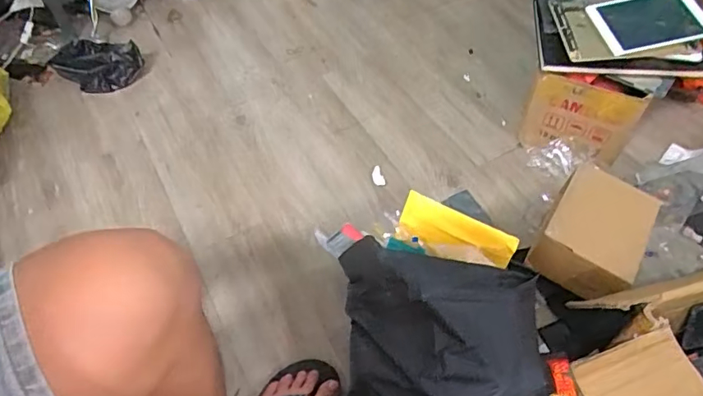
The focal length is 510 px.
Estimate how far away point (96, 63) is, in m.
1.235
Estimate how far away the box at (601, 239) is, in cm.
88.6
